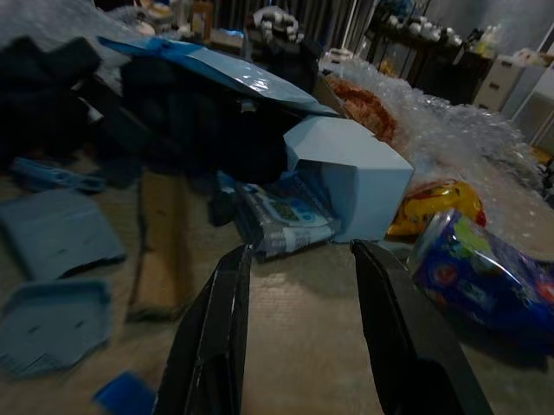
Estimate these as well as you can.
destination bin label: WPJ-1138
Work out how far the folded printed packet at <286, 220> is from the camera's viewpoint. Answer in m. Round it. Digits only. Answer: 0.25
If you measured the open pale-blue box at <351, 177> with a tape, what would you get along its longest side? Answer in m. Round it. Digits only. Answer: 0.11
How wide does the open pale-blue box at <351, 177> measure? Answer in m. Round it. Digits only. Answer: 0.07
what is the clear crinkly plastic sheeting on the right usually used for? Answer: wrapping or packaging things
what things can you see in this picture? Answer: there's a pale box, a shiny yellow packet, a blue and purple can-like item, a printed packet, clear plastic, a brown strip, some blue plastic pieces and dark gripper fingers.
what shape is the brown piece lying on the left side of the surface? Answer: a long, narrow strip
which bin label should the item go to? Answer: WPJ-1138
